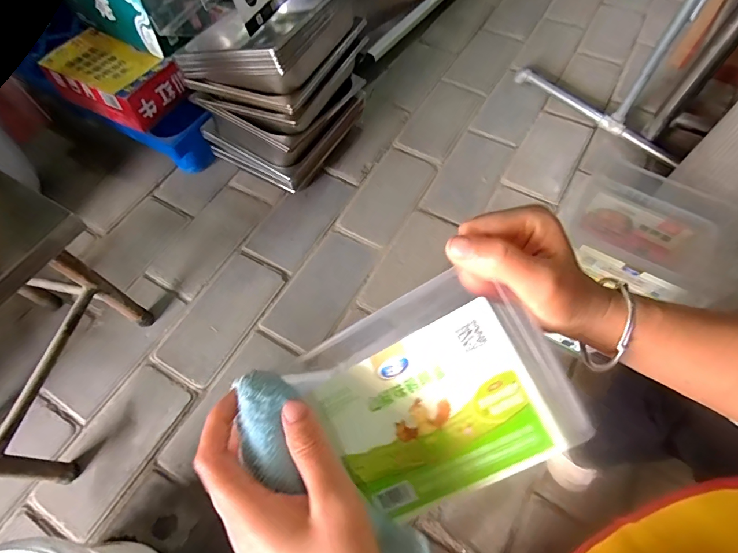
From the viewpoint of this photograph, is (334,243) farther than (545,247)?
Yes

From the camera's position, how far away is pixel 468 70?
1260 millimetres

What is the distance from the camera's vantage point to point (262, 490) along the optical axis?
0.695 feet

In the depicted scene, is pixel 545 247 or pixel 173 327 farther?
pixel 173 327

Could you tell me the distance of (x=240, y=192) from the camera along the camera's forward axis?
1.016 m

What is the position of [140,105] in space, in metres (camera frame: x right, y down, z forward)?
(-0.503, -0.377, 0.878)

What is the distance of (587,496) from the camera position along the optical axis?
0.686 m

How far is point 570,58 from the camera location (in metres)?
1.277

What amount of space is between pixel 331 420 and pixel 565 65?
1429 mm

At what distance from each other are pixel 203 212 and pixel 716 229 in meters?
1.010

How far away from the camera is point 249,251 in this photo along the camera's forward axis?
3.064 ft

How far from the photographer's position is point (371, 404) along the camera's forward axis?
0.832 ft

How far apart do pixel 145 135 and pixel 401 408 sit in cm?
95.0

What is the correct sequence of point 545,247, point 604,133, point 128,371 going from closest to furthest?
point 545,247, point 128,371, point 604,133

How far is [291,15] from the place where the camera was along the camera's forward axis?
90.5 centimetres

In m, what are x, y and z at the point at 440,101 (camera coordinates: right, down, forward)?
(0.206, -0.505, 1.150)

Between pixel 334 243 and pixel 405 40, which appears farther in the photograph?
pixel 405 40

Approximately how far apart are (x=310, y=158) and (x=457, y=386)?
0.785 m

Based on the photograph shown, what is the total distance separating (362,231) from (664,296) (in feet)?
2.020

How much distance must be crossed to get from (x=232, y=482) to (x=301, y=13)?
3.246 ft

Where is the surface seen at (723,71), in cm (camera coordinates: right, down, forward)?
(103.3, -59.8, 116.2)

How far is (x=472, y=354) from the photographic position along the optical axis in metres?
0.237

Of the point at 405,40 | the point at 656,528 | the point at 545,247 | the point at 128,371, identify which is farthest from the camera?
the point at 405,40
